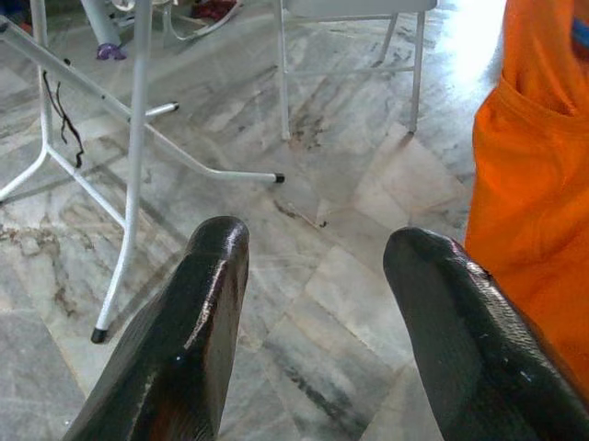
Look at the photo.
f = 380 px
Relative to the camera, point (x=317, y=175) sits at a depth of 105.6 centimetres.
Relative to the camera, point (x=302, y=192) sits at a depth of 102.1 centimetres.
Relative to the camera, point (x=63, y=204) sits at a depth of 99.6 centimetres.
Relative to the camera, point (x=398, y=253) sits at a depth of 10.0 centimetres.
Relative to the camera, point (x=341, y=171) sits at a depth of 106.9 centimetres.
